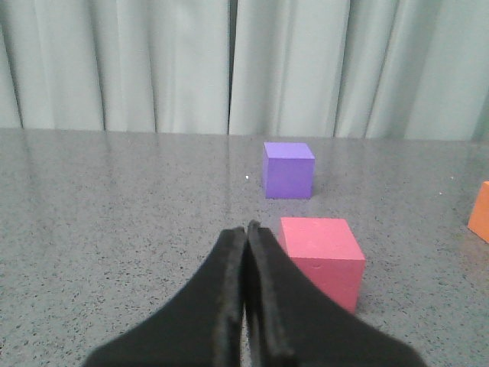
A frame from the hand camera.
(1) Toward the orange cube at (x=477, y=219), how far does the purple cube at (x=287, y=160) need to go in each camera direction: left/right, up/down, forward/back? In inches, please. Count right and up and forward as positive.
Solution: (+8.4, -2.7, -1.8)
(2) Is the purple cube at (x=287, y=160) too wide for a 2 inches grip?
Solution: Yep
